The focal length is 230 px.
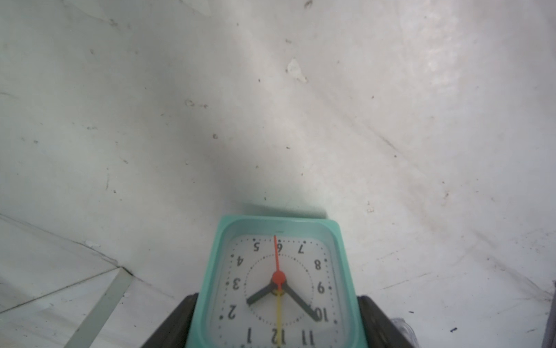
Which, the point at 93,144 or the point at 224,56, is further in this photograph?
the point at 93,144

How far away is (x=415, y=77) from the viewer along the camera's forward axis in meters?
0.09

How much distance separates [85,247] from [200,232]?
0.297 feet

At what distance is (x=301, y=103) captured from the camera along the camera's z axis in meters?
0.10

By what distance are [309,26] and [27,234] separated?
22.2 centimetres

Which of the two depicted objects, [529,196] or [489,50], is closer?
[489,50]

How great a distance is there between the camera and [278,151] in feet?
0.36

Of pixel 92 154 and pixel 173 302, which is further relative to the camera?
pixel 173 302

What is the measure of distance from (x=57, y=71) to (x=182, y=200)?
0.07 meters

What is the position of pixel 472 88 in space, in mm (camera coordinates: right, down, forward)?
(74, -31, 88)

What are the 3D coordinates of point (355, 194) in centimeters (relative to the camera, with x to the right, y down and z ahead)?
(4.0, 1.0, 11.8)

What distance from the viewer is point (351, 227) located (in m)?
0.13

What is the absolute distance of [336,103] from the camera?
9.6 cm

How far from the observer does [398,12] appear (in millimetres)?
79

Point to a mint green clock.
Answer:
(278,282)

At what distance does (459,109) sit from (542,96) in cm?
2.8

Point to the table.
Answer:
(278, 116)

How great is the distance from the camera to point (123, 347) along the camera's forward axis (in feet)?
0.81

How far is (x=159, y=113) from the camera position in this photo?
4.21 inches
